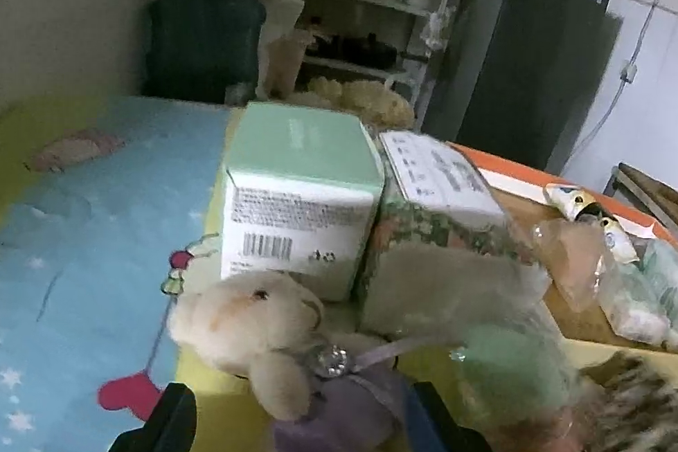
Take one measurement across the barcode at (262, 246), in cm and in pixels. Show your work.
Real size ≈ 2.1 cm
Edge pixels: (243, 244), (291, 249)
Size in pixels = √((291 - 243)² + (249 - 244)²) = 48 px
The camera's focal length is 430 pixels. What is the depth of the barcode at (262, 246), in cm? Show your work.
Depth = focal length × real size / size in pixels = 430 × 2.1 / 48 = 18.8 cm
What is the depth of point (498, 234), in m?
0.180
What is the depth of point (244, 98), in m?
0.929
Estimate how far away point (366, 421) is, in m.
0.132
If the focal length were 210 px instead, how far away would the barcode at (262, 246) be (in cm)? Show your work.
Depth = focal length × real size / size in pixels = 210 × 2.1 / 48 = 9.2 cm
